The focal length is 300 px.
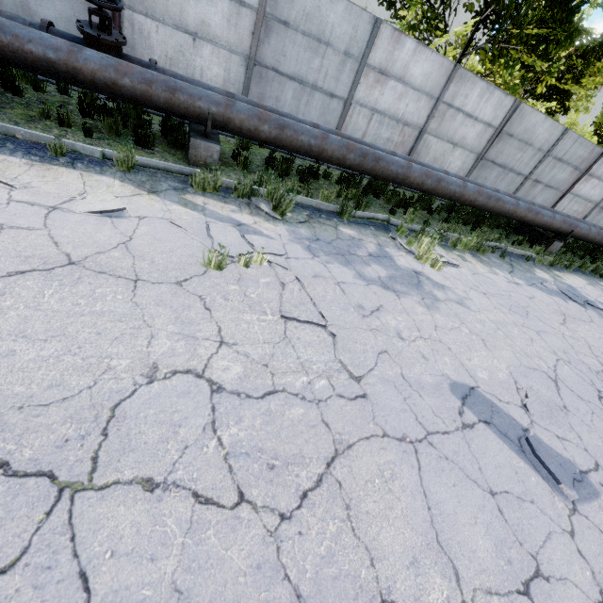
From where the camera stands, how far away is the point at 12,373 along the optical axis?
2061mm

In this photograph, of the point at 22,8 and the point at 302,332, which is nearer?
the point at 302,332

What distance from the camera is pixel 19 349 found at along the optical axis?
2.20 m

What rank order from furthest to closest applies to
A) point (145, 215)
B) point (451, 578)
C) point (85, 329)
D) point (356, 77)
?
point (356, 77), point (145, 215), point (85, 329), point (451, 578)

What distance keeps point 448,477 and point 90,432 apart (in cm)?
278

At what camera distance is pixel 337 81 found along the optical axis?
837 cm

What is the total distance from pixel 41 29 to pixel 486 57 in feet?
43.0

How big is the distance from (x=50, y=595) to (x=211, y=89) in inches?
293

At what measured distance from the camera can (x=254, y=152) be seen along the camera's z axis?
8305 mm

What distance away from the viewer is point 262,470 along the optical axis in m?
2.13

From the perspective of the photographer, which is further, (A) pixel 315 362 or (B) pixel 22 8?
(B) pixel 22 8

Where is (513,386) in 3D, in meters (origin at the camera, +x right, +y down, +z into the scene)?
(2.77, 1.12, 3.95)

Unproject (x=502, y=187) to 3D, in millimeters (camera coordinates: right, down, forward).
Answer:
(8293, -4681, 12430)

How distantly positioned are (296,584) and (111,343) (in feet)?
7.00

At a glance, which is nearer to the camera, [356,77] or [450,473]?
[450,473]

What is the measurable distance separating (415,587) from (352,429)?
104cm

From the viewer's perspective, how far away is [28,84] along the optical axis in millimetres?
6316

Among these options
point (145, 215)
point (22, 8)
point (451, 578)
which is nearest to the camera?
point (451, 578)

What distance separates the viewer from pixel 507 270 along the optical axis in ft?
25.7

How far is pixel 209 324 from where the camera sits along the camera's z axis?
300cm

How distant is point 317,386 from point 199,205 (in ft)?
11.6

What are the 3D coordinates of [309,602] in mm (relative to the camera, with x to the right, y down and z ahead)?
(45, 1685, 1688)

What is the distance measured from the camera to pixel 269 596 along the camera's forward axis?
165 cm
